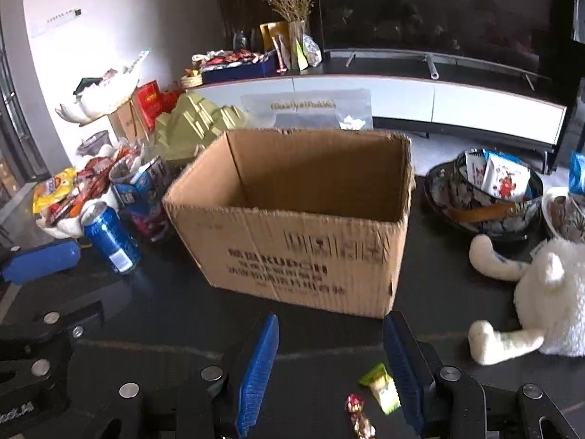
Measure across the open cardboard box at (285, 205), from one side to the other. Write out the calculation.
True size ≈ 20.6 cm
Edges: (271, 299), (298, 129)
Size in pixels = √((298 − 271)² + (299 − 129)²) = 172 px
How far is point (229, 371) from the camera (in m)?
0.080
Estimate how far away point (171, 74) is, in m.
2.233
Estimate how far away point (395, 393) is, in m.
0.253
